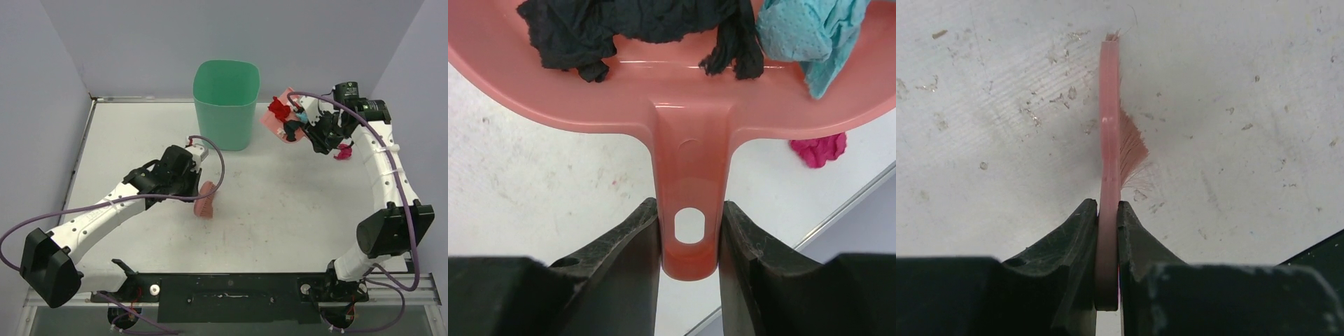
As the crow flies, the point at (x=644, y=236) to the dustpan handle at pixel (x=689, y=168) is 2.8 cm.
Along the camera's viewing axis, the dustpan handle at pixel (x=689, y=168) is 10.5 cm out.
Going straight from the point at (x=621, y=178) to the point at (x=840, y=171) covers 29.9 cm.
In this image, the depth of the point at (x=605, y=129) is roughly 9.6 cm.
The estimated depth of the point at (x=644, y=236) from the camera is 10.4 cm.
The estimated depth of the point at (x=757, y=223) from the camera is 42.2 cm.
